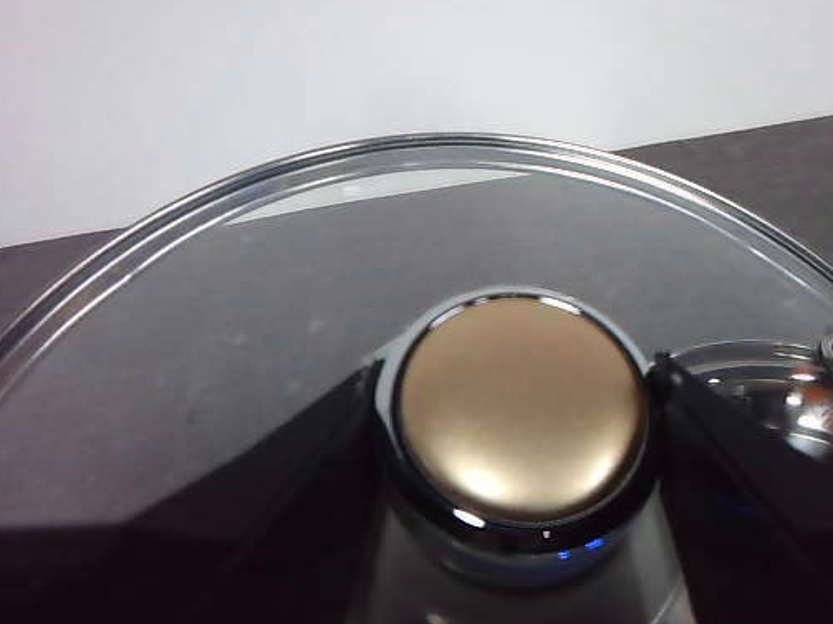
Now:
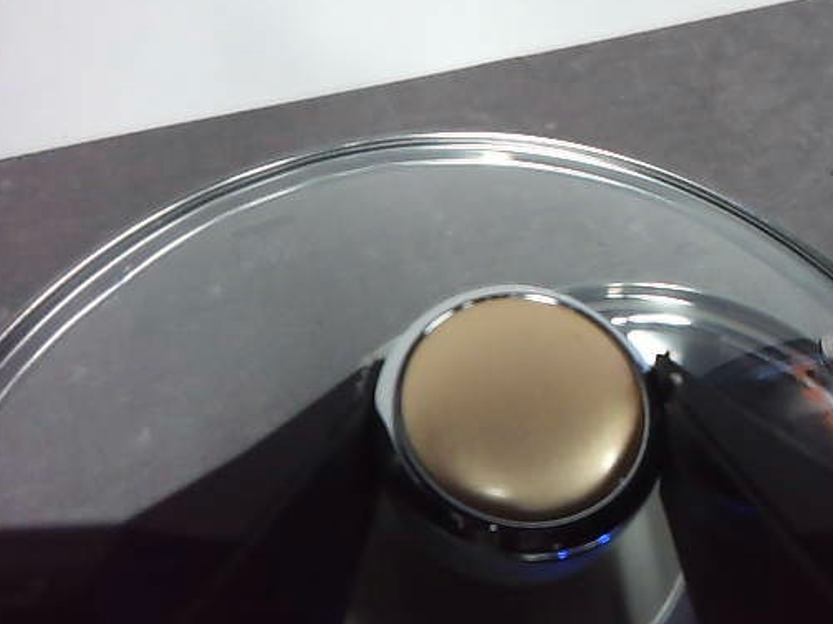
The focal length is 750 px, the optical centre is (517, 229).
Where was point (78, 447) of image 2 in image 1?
hidden
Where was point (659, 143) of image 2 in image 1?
[816, 224]
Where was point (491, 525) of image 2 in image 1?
moved
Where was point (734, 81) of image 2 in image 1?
out of view
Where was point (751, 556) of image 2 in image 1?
on the gripper
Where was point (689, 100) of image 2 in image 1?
out of view
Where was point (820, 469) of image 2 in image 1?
on the gripper
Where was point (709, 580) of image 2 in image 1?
on the gripper
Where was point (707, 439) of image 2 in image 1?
on the gripper
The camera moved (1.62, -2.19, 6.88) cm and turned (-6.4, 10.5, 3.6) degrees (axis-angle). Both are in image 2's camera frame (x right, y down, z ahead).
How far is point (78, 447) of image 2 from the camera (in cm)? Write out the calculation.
Same point in image 1: hidden, so can't triangulate
Depth ≈ 14.8 cm
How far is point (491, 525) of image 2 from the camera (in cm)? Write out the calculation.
Same point in image 1: it moved, so can't triangulate
Depth ≈ 9.6 cm
